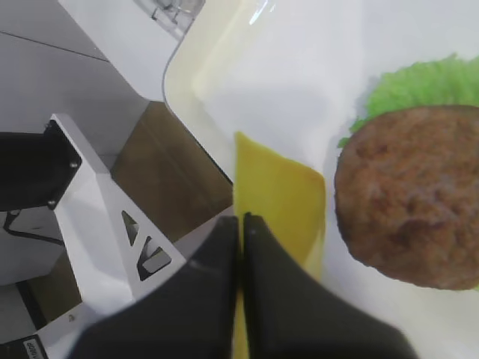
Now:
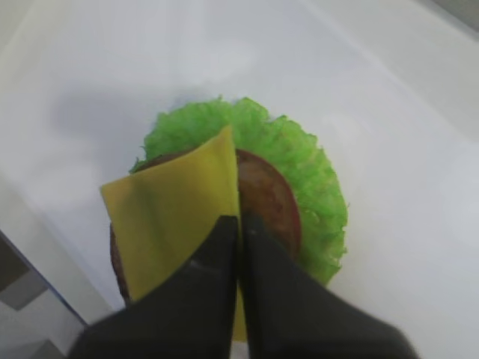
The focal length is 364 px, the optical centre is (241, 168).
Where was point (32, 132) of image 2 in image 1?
[248, 97]
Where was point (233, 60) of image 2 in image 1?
[461, 19]
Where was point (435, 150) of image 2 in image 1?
out of view
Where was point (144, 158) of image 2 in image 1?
[362, 117]
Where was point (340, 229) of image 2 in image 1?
out of view
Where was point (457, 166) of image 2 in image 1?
out of view
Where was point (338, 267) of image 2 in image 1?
out of view
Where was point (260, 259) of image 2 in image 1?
on the gripper
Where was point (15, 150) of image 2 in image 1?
[233, 113]
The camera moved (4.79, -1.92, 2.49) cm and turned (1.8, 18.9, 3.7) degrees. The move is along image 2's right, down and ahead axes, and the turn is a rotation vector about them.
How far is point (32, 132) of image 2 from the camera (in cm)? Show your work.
Match in image 1: (248, 97)
Lens distortion: small
Corrected for the turn = (248, 97) rotated by (-1.8, -18.9, -3.7) degrees = (120, 109)
Shift in x = 120 - 32 = 88 px
Pixels from centre = 120 - 241 = -121 px
Depth = (focal length × move right - pixels from centre × move ahead) / shift = (364 × 4.79 - (-121) × 2.49) / 88 = (1743.56 - (-301.29)) / 88 = 2044.85 / 88 = 23.2 cm
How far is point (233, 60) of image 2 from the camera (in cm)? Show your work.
Match in image 1: (461, 19)
Lens distortion: small
Corrected for the turn = (461, 19) rotated by (-1.8, -18.9, -3.7) degrees = (311, 41)
Shift in x = 311 - 233 = 78 px
Pixels from centre = 311 - 241 = 70 px
Depth = (focal length × move right - pixels from centre × move ahead) / shift = (364 × 4.79 - 70 × 2.49) / 78 = (1743.56 - 174.3) / 78 = 1569.26 / 78 = 20.1 cm
